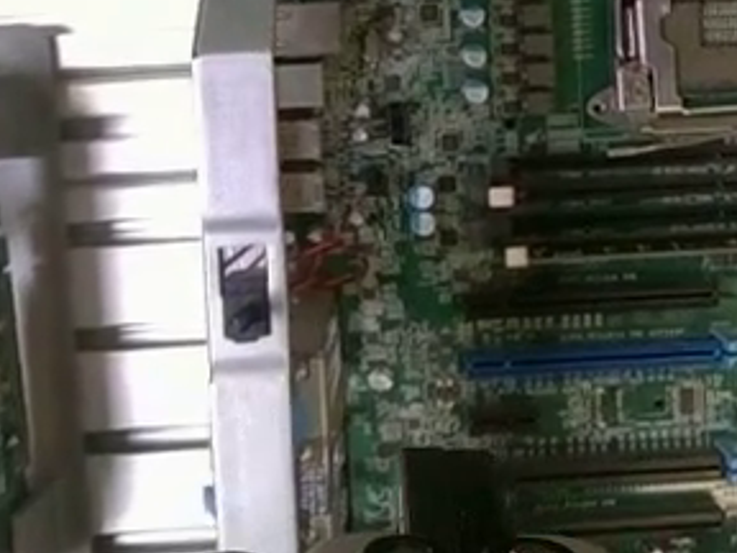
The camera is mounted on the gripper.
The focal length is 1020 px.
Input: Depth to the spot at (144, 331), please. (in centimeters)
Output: Roughly 38.3 cm from the viewpoint.
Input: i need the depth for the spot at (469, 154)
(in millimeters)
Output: Close to 353 mm.
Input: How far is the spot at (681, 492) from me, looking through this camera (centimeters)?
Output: Depth: 36.8 cm.
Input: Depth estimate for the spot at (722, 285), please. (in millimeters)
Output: 360 mm or so.
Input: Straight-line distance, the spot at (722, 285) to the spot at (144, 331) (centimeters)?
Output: Approximately 21.1 cm.
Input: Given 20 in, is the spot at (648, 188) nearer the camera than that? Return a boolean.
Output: true
